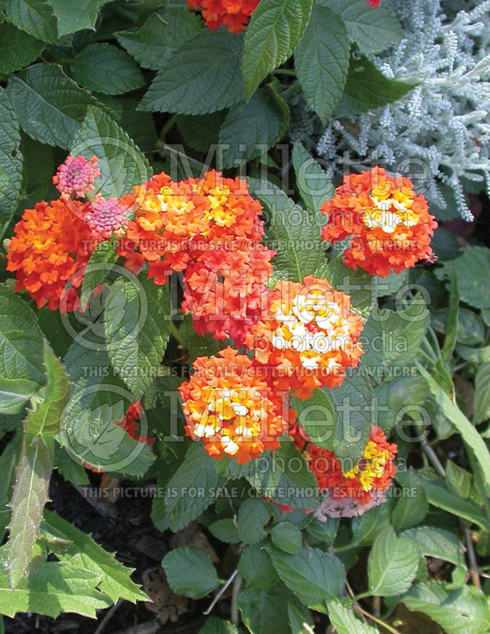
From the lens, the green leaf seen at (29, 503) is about 0.315 metres away.
